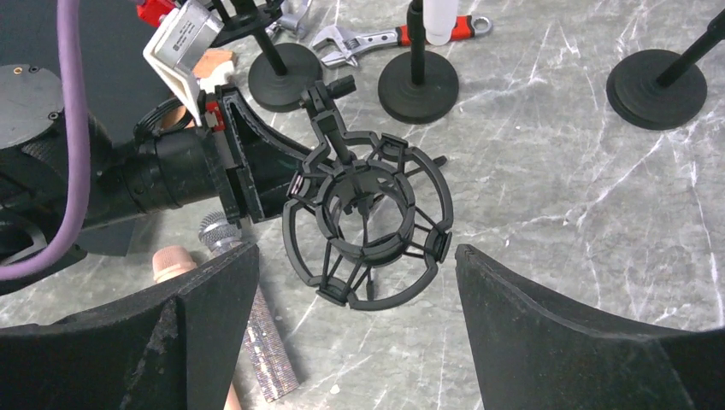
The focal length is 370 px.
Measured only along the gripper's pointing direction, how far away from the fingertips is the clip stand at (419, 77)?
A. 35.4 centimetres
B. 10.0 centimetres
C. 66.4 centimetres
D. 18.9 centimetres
A. 35.4 centimetres
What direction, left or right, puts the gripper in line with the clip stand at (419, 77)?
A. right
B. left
A. right
